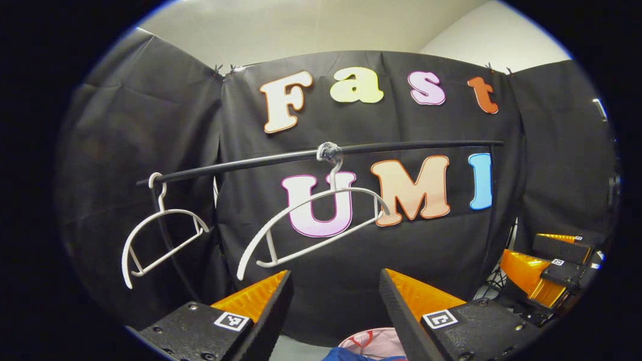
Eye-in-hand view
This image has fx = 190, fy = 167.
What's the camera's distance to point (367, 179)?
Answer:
The camera is 57.2 cm from point (367, 179).
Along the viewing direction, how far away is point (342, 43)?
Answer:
Its depth is about 63.1 cm.
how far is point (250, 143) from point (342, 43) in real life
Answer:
Approximately 63.2 cm.
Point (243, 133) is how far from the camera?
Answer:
About 59.4 cm from the camera.
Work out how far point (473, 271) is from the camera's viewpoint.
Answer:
It's roughly 42.5 cm from the lens.
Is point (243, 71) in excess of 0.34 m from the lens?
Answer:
Yes
